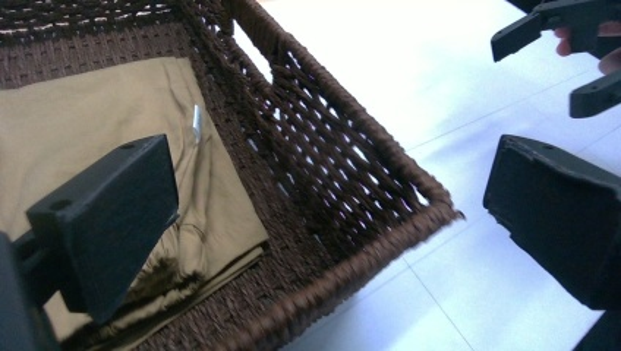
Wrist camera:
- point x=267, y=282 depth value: 21.2 cm
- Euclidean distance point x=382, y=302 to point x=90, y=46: 36.7 cm
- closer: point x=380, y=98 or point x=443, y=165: Point x=443, y=165
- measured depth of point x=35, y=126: 23.5 cm
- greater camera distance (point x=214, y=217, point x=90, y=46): Point x=90, y=46
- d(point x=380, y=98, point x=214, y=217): 23.6 cm
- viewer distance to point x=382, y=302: 22.4 cm
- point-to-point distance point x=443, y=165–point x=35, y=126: 34.9 cm
